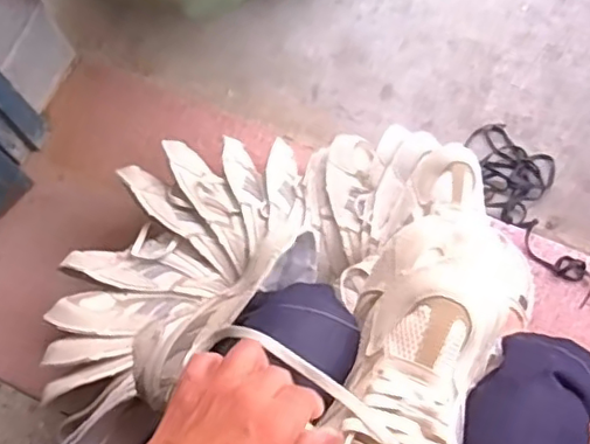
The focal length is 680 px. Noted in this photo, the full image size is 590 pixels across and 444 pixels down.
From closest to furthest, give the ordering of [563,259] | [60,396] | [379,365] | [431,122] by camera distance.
[379,365] → [60,396] → [563,259] → [431,122]

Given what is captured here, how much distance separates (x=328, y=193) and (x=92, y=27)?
0.580 metres

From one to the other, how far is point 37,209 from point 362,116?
0.506 meters

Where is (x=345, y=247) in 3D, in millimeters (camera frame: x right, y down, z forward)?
(59, 30, 795)

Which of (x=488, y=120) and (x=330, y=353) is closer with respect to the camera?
(x=330, y=353)

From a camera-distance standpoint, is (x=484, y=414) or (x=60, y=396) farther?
(x=60, y=396)

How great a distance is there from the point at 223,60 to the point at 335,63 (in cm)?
18.3

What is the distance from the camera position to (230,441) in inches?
13.32

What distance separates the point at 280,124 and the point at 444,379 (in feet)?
2.215

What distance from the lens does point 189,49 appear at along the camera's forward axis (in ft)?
3.706

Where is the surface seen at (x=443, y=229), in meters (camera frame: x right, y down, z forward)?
(0.127, 0.007, 0.574)

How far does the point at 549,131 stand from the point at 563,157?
4.9 centimetres

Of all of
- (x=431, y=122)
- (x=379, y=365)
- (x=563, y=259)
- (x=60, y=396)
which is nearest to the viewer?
(x=379, y=365)

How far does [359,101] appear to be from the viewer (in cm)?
105.9

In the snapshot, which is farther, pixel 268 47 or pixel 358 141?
pixel 268 47

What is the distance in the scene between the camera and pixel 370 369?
43.6 cm

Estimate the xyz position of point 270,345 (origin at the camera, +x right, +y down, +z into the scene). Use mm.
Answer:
(-16, 81, 444)

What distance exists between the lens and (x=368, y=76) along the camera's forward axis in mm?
1077

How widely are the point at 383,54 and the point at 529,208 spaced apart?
1.115ft

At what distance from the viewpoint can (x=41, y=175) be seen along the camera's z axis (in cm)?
101.3

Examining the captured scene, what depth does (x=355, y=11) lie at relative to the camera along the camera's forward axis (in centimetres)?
113.1

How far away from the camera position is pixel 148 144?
102.8 centimetres

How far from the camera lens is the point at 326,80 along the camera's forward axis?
1.081 metres
